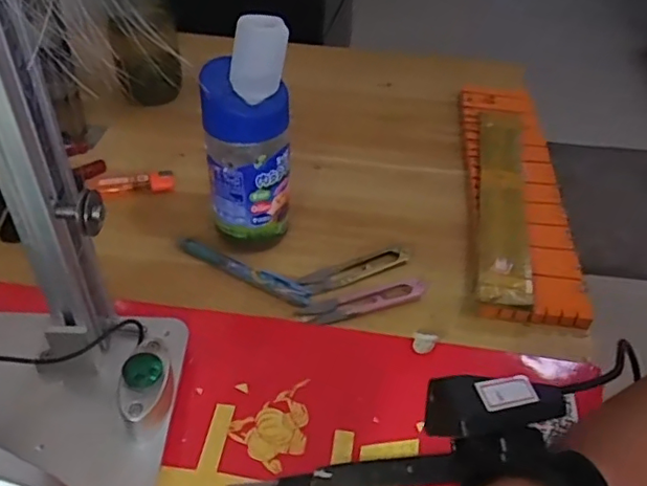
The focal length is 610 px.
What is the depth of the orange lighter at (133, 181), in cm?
56.6
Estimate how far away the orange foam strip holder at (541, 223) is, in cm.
58.0
